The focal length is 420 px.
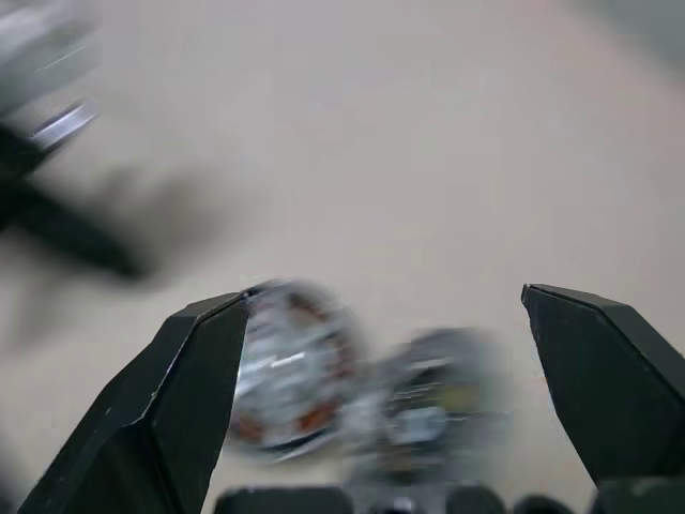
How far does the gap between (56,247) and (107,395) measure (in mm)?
186

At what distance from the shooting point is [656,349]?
2.67 inches

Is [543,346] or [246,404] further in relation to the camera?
[246,404]

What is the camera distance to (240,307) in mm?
98

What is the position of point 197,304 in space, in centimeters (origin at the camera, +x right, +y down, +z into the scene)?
(-3.1, 1.1, 9.3)

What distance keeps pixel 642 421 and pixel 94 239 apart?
9.23 inches

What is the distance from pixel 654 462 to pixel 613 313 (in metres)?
0.03

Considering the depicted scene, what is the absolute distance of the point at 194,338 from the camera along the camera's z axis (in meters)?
0.07

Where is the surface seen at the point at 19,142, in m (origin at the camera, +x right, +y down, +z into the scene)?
(-0.141, -0.049, 0.184)

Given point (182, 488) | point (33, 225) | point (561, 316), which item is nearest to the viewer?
point (182, 488)

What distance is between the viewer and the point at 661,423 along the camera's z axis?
6.3 cm

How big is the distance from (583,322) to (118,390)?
0.08 metres

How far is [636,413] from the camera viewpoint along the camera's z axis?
0.07 metres

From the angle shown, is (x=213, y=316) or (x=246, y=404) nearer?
(x=213, y=316)

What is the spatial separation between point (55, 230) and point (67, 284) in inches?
1.82

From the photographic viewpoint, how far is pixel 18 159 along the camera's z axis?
0.609ft

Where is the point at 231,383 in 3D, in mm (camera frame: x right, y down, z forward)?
(-23, 28, 91)

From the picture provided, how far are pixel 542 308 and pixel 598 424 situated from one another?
0.03 m

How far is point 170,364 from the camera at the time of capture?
0.07m

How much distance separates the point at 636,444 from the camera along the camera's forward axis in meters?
0.07

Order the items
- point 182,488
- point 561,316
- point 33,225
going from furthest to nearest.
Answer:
point 33,225 > point 561,316 > point 182,488

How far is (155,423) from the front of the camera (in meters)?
0.06
